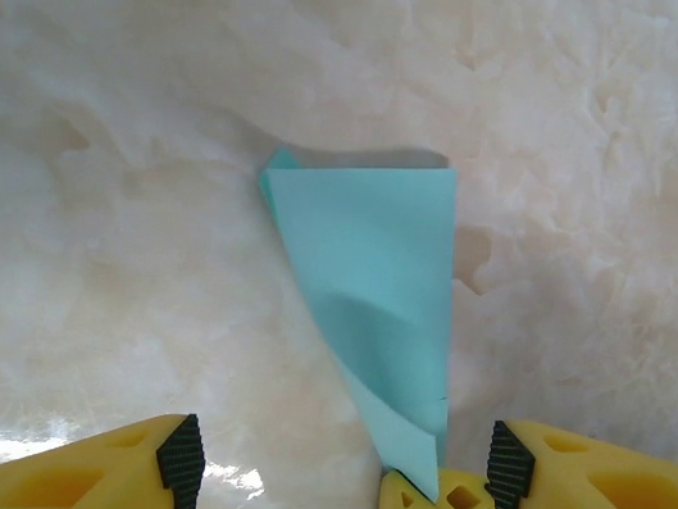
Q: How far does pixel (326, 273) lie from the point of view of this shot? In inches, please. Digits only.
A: 7.2
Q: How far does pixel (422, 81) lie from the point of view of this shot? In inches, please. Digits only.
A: 7.5
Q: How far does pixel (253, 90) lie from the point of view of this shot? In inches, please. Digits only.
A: 6.3
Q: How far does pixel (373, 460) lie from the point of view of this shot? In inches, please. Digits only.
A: 8.3
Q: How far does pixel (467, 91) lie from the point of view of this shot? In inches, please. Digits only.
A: 7.9
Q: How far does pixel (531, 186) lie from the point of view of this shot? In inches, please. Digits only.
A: 8.9
